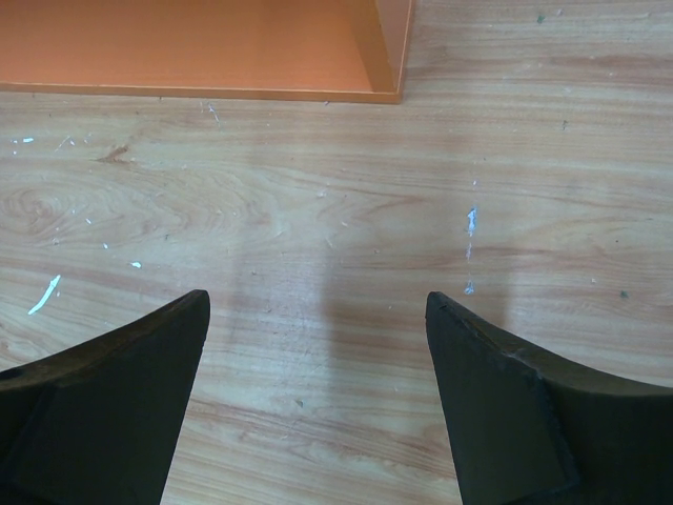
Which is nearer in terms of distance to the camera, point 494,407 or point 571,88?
point 494,407

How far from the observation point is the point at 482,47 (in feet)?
0.661

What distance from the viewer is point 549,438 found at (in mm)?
66

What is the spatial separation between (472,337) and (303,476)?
15.0 centimetres

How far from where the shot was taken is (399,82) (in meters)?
0.198

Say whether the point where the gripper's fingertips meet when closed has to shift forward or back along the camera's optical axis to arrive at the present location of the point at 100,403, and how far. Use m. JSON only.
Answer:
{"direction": "back", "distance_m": 0.068}

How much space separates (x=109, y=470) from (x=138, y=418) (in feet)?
0.043

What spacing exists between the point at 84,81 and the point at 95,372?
24.0 cm

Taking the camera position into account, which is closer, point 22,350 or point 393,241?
point 393,241

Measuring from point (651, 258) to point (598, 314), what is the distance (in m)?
0.033

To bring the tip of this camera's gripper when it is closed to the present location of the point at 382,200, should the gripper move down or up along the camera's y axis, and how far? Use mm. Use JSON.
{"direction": "up", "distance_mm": 45}

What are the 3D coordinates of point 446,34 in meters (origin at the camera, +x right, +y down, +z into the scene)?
(0.058, -0.110, 0.207)

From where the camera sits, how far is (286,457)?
21.0 cm

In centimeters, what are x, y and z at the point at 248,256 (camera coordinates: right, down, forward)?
(-4.7, 0.3, 22.5)

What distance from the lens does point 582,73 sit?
0.189 m

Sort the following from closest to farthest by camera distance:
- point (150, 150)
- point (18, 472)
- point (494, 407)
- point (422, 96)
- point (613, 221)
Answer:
point (18, 472) → point (494, 407) → point (613, 221) → point (422, 96) → point (150, 150)

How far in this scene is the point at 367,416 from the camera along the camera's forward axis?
0.661 feet

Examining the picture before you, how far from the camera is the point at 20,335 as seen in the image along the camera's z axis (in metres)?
0.261

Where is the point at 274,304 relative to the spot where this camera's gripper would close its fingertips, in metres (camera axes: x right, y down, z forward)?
(-0.025, 0.010, 0.069)

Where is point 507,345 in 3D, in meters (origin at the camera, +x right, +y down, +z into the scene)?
(0.040, 0.022, 0.094)

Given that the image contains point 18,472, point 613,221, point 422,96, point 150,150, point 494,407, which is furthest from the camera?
point 150,150

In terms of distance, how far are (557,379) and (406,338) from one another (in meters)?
0.129

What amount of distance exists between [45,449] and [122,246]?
20.0cm

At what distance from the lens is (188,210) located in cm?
23.7

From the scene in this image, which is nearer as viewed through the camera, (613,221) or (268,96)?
(613,221)

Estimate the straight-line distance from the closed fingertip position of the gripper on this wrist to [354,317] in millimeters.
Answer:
62

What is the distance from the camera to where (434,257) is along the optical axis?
0.654 ft
